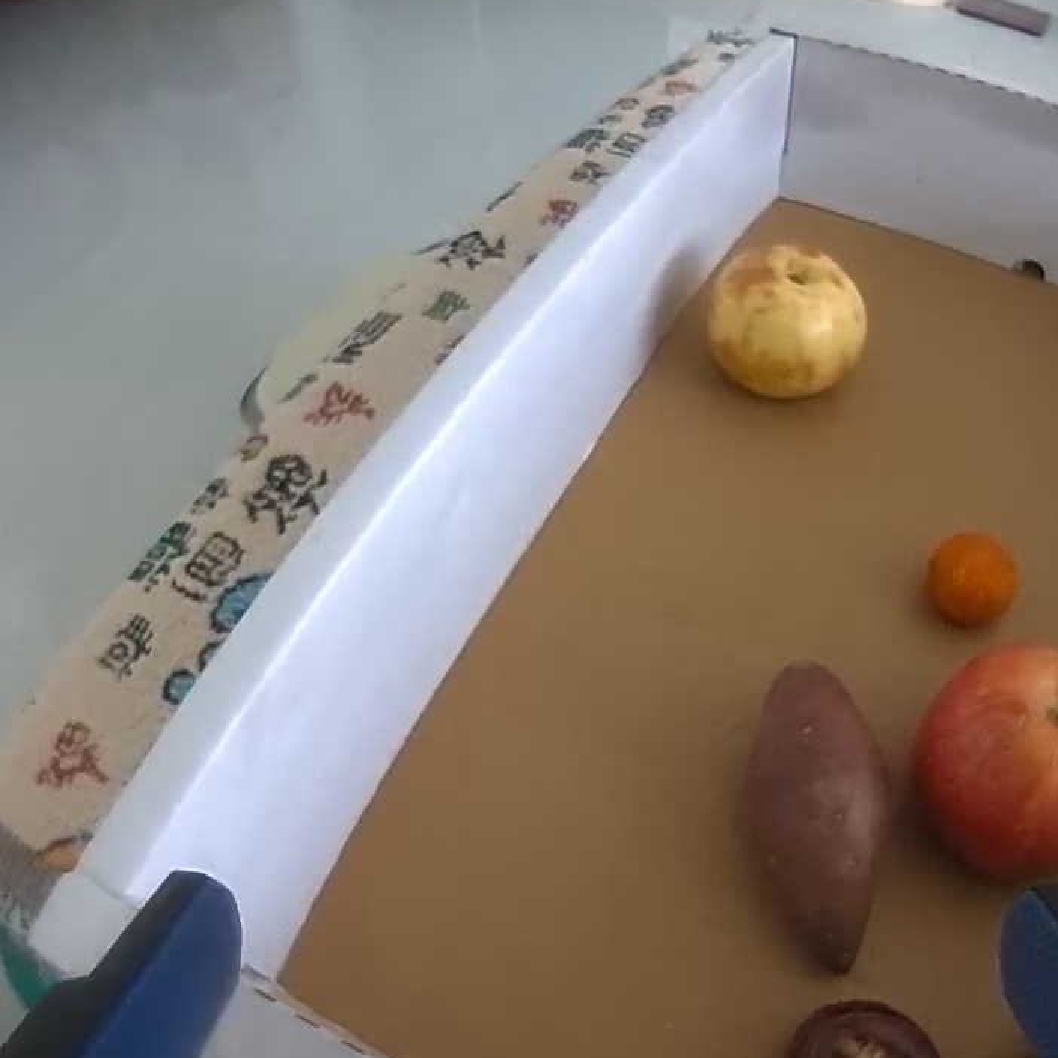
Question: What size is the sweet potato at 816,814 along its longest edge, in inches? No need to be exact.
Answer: Around 3 in long.

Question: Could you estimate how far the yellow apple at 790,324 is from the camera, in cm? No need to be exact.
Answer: Approximately 33 cm.

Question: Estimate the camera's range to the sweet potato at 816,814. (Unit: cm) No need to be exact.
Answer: The sweet potato at 816,814 sits about 23 cm away.

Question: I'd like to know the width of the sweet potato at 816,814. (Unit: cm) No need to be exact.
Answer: Somewhere near 4 cm.

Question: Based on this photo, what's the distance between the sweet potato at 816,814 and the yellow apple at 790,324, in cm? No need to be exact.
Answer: My estimate is 19 cm.

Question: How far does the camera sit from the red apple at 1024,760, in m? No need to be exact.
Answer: 0.22 m or so.

